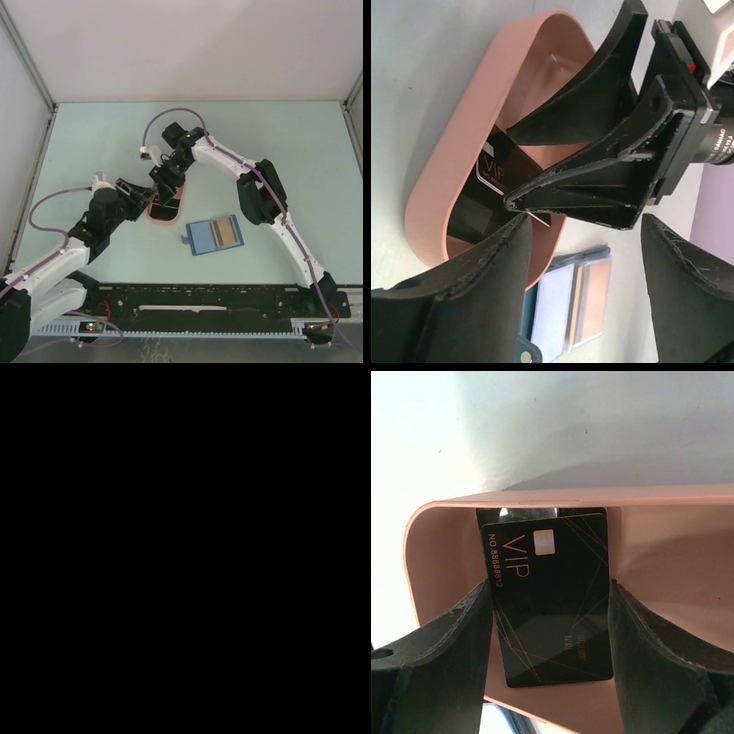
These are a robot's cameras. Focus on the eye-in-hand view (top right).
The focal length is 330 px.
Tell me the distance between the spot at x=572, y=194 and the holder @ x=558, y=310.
Somewhere around 17.2 cm.
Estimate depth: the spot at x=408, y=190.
Looks like 19.7 cm.
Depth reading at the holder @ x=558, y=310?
Looks like 31.7 cm.
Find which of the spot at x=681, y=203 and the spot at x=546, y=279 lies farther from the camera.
I'd go with the spot at x=681, y=203.
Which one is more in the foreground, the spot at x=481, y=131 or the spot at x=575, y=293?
The closer one is the spot at x=481, y=131.
